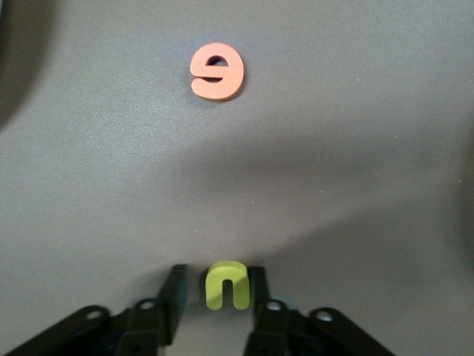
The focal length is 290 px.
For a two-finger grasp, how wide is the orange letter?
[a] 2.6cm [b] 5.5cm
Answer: [a] 2.6cm
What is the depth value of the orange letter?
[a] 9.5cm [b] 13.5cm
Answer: [b] 13.5cm
